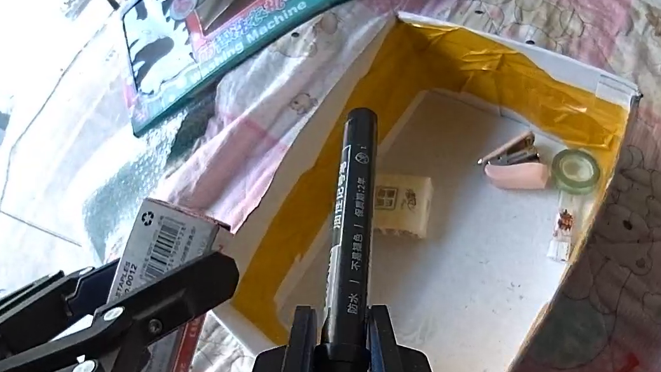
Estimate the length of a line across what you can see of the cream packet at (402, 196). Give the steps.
Physical size: about 5.6 cm
Edge pixels: (398, 232), (406, 174)
Size in pixels = sqrt((406 - 398)^2 + (232 - 174)^2) = 59 px
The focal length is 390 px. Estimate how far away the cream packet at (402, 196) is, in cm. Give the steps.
Distance = focal length * physical size / size in pixels = 390 * 5.6 / 59 = 37.0 cm
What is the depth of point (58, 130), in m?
2.99
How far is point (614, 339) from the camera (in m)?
0.26
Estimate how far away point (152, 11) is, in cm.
57.8
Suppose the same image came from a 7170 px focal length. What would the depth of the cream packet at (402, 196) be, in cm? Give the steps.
Distance = focal length * physical size / size in pixels = 7170 * 5.6 / 59 = 680.5 cm
